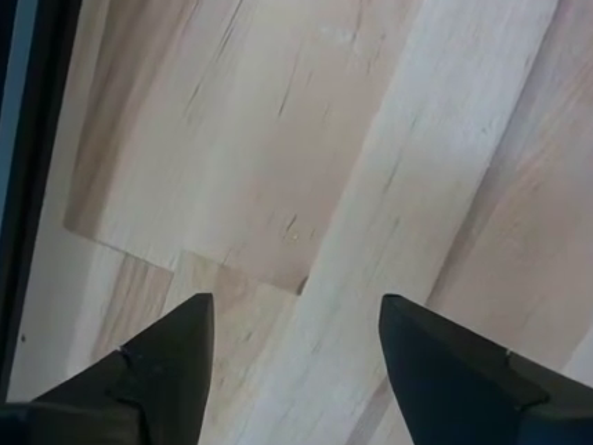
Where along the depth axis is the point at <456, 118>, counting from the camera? Approx. 133 mm.
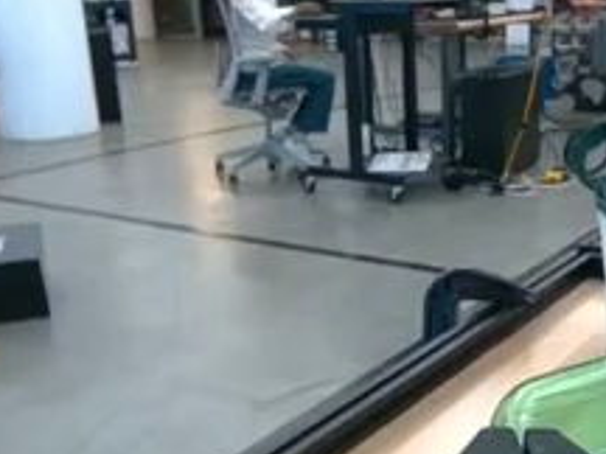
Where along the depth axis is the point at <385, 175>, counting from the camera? Approx. 4529 mm.
